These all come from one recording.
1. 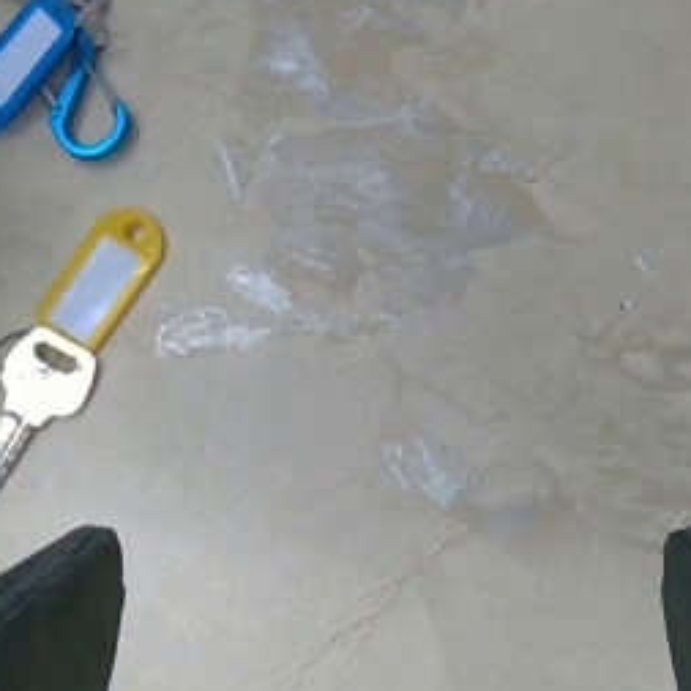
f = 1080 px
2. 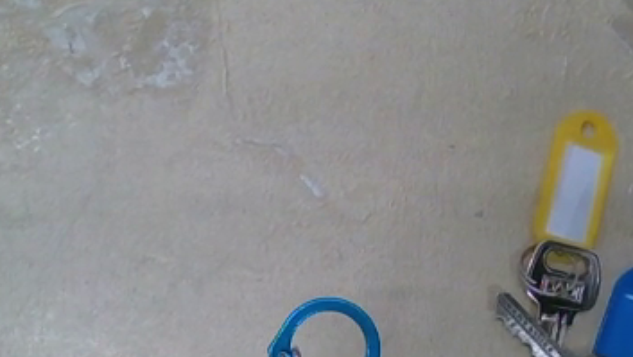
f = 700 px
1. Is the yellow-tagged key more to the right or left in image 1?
Left
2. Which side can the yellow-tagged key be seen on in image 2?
Right
